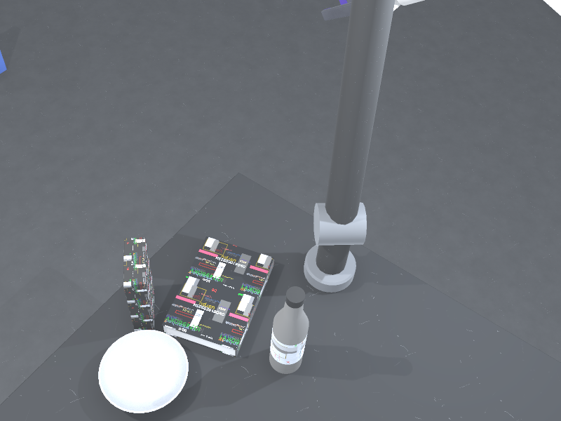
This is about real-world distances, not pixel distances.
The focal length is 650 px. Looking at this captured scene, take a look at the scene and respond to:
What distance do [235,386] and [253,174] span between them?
1490 mm

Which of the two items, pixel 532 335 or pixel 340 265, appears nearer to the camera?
pixel 340 265

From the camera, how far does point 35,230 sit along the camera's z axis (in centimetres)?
235.2

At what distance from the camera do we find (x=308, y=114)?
9.213ft

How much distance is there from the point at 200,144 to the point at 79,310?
0.850 metres

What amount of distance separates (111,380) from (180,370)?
121 mm

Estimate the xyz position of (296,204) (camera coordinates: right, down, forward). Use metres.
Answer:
(0.060, -0.023, 2.500)

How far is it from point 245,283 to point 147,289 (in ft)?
0.690

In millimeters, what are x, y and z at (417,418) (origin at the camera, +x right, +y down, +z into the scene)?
(241, 365, 1147)

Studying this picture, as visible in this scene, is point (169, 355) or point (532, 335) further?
point (532, 335)

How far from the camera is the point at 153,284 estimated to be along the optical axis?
1.279 meters

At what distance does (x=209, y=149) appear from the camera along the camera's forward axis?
2645 millimetres

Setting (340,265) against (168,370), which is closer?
(168,370)

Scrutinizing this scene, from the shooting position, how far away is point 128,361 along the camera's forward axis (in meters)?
1.173

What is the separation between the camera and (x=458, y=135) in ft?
9.142

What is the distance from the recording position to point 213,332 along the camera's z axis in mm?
1191

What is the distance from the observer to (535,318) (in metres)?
2.257

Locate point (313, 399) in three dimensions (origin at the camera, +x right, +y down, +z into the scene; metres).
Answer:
(0.059, 0.335, 1.156)

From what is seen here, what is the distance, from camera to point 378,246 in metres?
2.403

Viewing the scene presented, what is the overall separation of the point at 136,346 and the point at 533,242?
1766 mm

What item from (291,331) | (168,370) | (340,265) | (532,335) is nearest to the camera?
(291,331)

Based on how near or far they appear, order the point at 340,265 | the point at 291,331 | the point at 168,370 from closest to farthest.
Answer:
the point at 291,331
the point at 168,370
the point at 340,265

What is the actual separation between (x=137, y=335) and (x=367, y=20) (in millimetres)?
679
